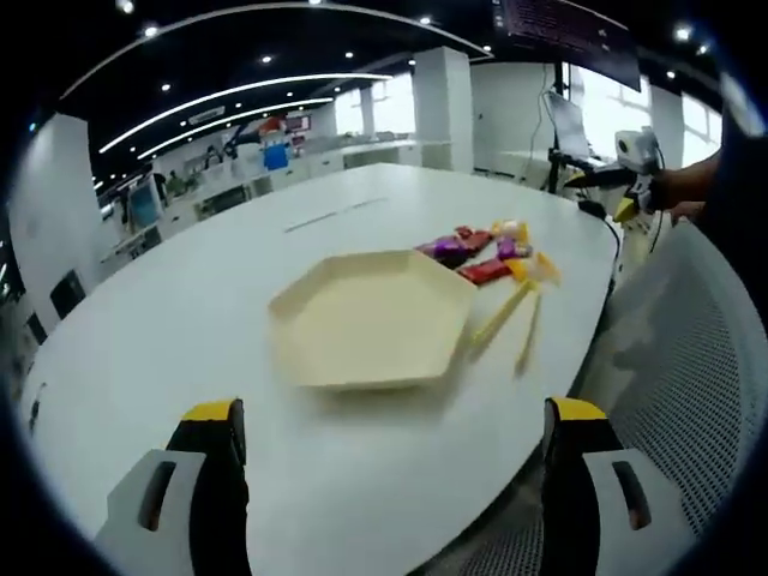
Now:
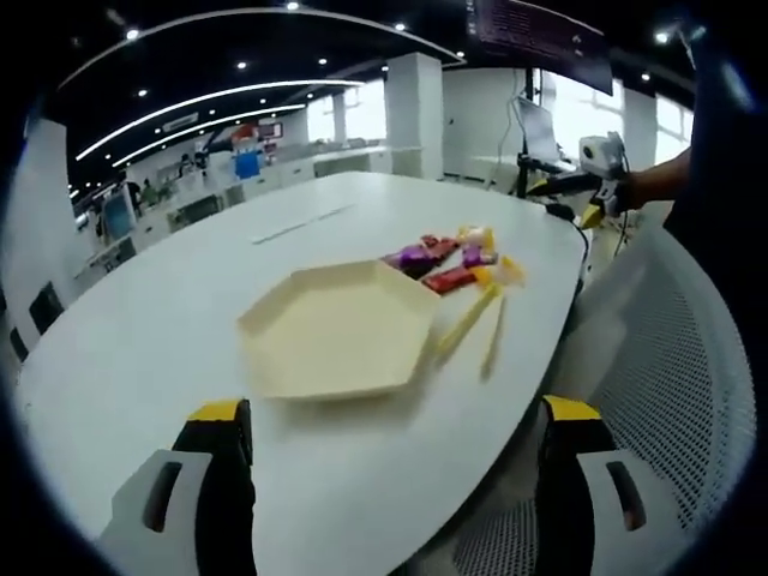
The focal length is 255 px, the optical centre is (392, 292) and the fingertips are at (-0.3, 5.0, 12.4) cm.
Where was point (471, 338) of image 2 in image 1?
[505, 333]
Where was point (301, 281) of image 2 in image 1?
[334, 267]
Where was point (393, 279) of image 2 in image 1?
[428, 268]
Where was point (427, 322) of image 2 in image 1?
[463, 313]
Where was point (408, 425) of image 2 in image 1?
[439, 420]
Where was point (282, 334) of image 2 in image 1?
[313, 321]
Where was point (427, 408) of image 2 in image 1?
[459, 403]
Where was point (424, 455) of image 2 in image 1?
[453, 452]
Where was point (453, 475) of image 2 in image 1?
[480, 476]
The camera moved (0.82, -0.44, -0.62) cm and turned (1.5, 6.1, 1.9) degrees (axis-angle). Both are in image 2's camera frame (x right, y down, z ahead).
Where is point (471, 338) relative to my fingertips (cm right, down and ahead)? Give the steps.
Match in image 1: (505, 333)
Lens distortion: small
Corrected for the turn = (505, 333) rotated by (-1.5, -6.1, -1.9) degrees = (476, 335)
Parallax in x = 476 - 471 = 5 px, too small to triangulate
Estimated depth ≈ 26.0 cm
Right of the camera ≈ 8.3 cm
Down from the camera ≈ 4.9 cm
Offset = (right, down, depth) - fingertips = (8.3, 4.9, 26.0) - (-0.3, 5.0, 12.4) = (8.6, -0.1, 13.6) cm
Would the fingertips close on that exact spot? no
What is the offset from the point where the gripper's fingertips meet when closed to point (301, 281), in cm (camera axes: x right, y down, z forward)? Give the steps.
Match in image 1: (334, 267)
Lens distortion: small
Corrected for the turn = (334, 267) rotated by (-1.5, -6.1, -1.9) degrees = (304, 276)
Parallax in y = 276 - 281 = -5 px, too small to triangulate
Estimated depth ≈ 33.0 cm
Right of the camera ≈ -12.4 cm
Down from the camera ≈ -1.5 cm
Offset = (right, down, depth) - fingertips = (-12.4, -1.5, 33.0) - (-0.3, 5.0, 12.4) = (-12.1, -6.5, 20.6) cm
Would the fingertips close on that exact spot? no
